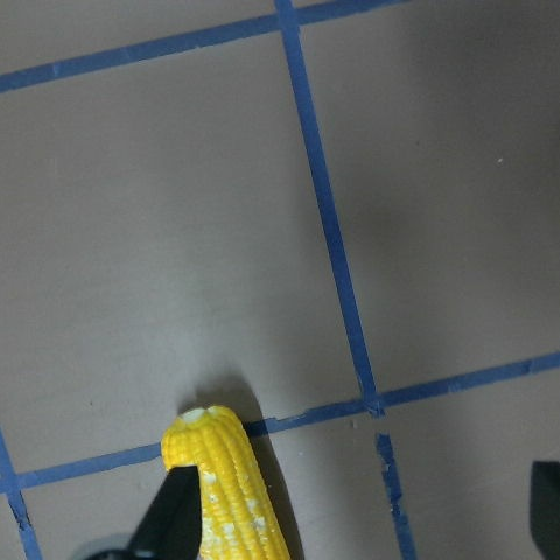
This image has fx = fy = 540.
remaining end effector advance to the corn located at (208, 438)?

About 134 mm, forward only.

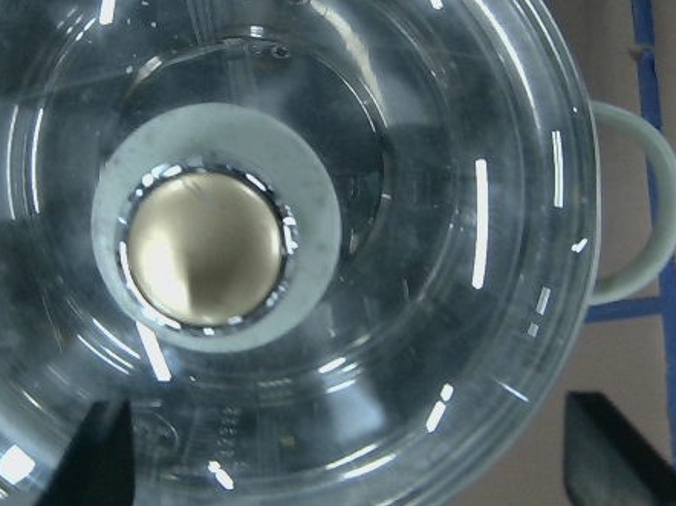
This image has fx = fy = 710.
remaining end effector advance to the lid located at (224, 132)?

About 38 mm, forward only.

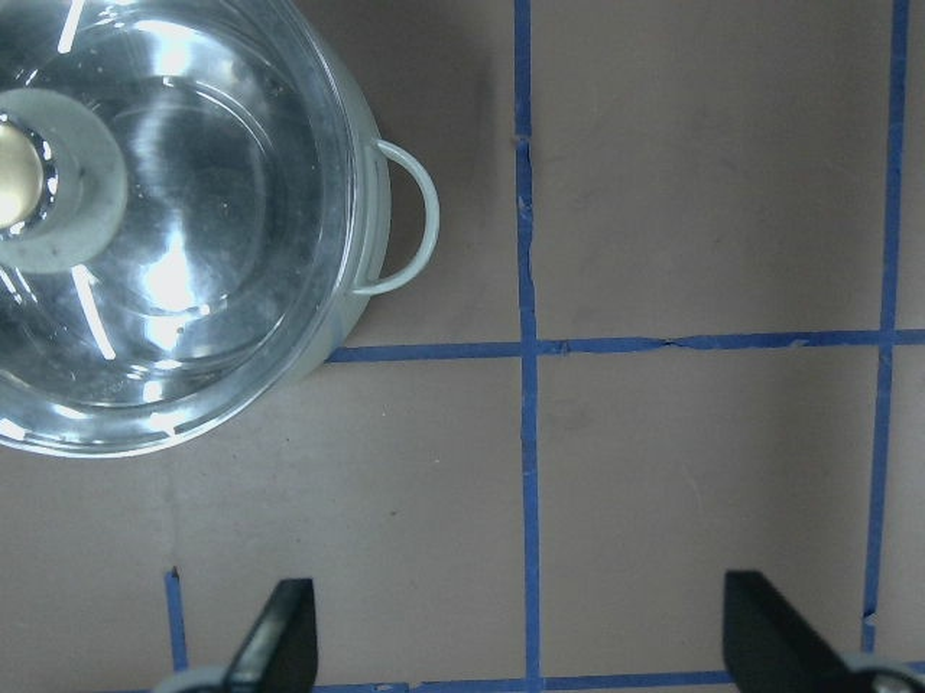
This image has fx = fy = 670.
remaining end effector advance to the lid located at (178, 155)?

About 219 mm, forward only.

